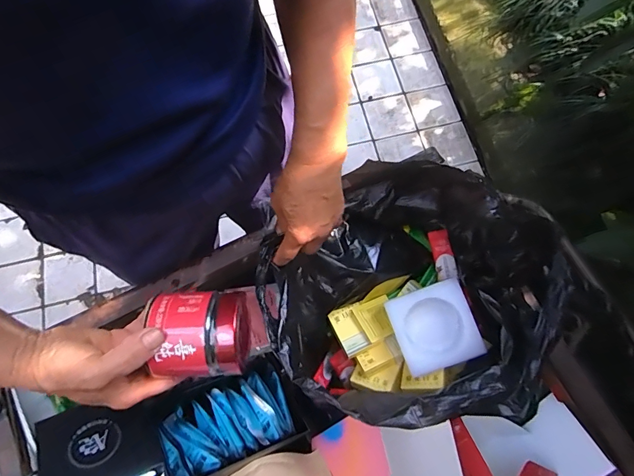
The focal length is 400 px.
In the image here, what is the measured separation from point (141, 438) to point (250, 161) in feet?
1.104

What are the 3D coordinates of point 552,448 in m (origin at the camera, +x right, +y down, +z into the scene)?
(0.295, 0.264, 0.500)

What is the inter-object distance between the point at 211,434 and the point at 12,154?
400 mm

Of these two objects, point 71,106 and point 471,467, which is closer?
point 71,106

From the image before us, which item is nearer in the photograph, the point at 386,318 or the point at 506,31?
the point at 386,318

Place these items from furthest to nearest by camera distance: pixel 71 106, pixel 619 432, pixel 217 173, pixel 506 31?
1. pixel 506 31
2. pixel 619 432
3. pixel 217 173
4. pixel 71 106

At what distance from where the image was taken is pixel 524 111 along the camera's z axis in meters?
1.315

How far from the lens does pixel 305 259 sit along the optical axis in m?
0.534

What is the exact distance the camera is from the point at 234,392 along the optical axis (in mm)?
543

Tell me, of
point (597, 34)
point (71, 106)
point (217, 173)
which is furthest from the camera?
point (597, 34)

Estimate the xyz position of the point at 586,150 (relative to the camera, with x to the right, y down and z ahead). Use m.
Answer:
(0.900, -0.292, 1.327)

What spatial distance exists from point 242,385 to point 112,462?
173mm

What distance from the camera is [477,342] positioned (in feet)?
1.632

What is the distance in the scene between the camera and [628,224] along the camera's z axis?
0.748m

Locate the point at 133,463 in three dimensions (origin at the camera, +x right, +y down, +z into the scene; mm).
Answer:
(-198, 243, 428)

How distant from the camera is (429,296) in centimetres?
52.0

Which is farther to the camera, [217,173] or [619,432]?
[619,432]

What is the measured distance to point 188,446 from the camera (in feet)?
1.596

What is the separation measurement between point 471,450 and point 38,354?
18.38 inches

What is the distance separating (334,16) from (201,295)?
26.2 centimetres

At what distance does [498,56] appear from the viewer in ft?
4.605

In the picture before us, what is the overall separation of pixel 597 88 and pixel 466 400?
4.181 ft

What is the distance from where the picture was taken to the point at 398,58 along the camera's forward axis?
1.552 m
